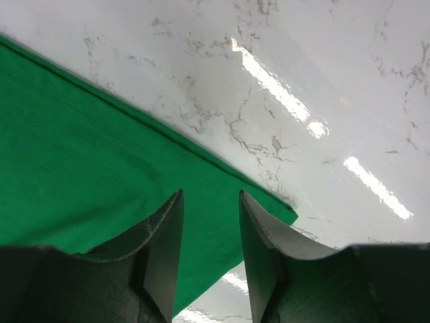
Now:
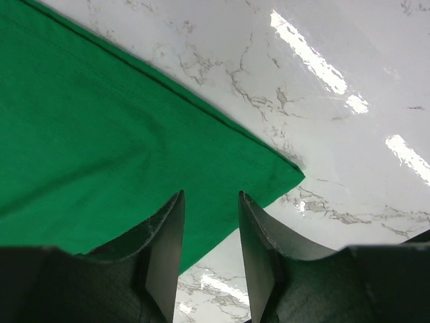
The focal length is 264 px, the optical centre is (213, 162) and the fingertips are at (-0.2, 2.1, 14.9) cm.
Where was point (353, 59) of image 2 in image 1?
[339, 111]
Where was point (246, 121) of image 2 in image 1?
[243, 166]
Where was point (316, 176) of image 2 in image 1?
[307, 214]
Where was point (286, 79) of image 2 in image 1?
[281, 128]
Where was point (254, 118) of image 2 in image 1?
[251, 164]
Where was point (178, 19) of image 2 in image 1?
[180, 74]
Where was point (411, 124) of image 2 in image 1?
[387, 166]
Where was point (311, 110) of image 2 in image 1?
[303, 155]
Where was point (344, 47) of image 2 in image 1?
[331, 101]
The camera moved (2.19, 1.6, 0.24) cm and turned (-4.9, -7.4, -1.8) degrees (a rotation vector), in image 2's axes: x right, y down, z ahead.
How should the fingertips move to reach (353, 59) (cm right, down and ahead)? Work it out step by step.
In image 1: (339, 111)
Lens distortion: small
With the camera's turn undone = (339, 111) rotated by (4.9, 7.4, 1.8) degrees = (389, 87)
Shift in x = 389 - 353 = 36 px
Pixels from centre = 389 - 213 = 176 px
Depth = (focal length * move right - pixels from centre * move ahead) / shift = (264 * 2.19 - 176 * 0.24) / 36 = (578.16 - 42.24) / 36 = 535.92 / 36 = 14.9 cm
Right of the camera = (x - centre x) * depth / focal length = (353 - 213) * 14.9 / 264 = 7.9 cm
Down from the camera = (y - centre y) * depth / focal length = (59 - 162) * 14.9 / 264 = -5.8 cm
Offset = (right, down, depth) - fingertips = (7.9, -5.8, 14.9) - (-0.2, 2.1, 14.9) = (8.1, -7.9, 0.0) cm
Between the fingers? no
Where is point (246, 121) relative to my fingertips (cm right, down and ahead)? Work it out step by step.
In image 1: (243, 166)
Lens distortion: small
With the camera's turn undone = (243, 166) rotated by (4.9, 7.4, 1.8) degrees = (279, 145)
Shift in x = 279 - 246 = 33 px
Pixels from centre = 279 - 213 = 66 px
Depth = (focal length * move right - pixels from centre * move ahead) / shift = (264 * 2.19 - 66 * 0.24) / 33 = (578.16 - 15.84) / 33 = 562.32 / 33 = 17.0 cm
Right of the camera = (x - centre x) * depth / focal length = (246 - 213) * 17.0 / 264 = 2.1 cm
Down from the camera = (y - centre y) * depth / focal length = (121 - 162) * 17.0 / 264 = -2.6 cm
Offset = (right, down, depth) - fingertips = (2.1, -2.6, 17.0) - (-0.2, 2.1, 14.9) = (2.3, -4.7, 2.1) cm
Between the fingers? no
